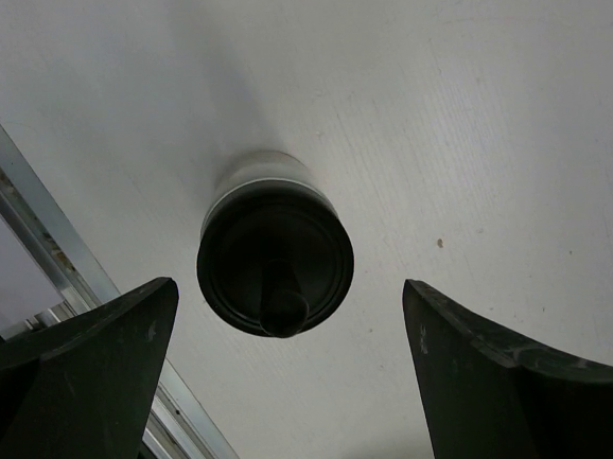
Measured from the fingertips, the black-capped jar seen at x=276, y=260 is 0.014 metres away.
